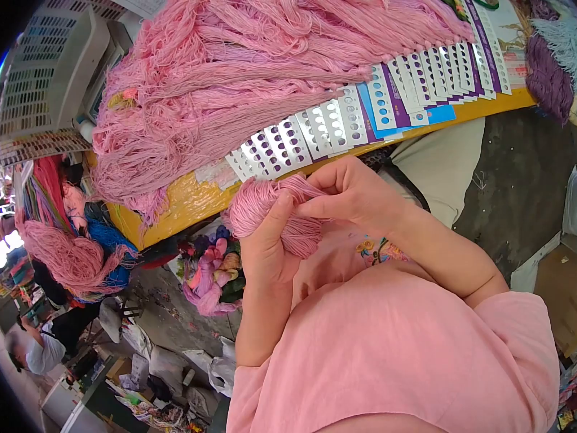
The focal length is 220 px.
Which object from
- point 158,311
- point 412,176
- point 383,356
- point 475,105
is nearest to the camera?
point 383,356

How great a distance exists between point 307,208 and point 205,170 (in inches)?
9.76

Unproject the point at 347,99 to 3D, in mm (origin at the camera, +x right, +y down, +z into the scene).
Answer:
(83, -170, 285)

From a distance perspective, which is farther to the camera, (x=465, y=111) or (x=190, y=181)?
(x=190, y=181)

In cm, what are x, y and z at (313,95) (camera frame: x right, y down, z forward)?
(3.2, -16.9, 27.9)

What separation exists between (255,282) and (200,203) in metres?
0.236

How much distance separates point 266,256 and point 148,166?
30.0 cm

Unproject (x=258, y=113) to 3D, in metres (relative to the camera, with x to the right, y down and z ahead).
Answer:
(-0.045, -0.146, 0.292)

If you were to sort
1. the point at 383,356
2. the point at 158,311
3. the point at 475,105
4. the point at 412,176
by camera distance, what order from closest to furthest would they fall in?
the point at 383,356
the point at 475,105
the point at 412,176
the point at 158,311

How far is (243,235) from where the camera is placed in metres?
0.225

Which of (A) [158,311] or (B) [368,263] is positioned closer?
(B) [368,263]

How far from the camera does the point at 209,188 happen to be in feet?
1.246

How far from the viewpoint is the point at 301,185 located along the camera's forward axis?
20.9 cm

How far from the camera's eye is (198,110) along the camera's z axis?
0.934 ft

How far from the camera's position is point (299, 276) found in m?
0.328

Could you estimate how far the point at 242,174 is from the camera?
1.168ft

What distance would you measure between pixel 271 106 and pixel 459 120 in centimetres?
29.3

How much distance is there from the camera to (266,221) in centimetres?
20.8

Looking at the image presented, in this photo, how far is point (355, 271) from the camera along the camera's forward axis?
0.291 m

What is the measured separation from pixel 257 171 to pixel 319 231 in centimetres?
15.8

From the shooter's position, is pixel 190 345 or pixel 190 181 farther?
pixel 190 345

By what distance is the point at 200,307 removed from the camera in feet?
2.885

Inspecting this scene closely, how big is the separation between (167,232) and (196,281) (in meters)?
0.555
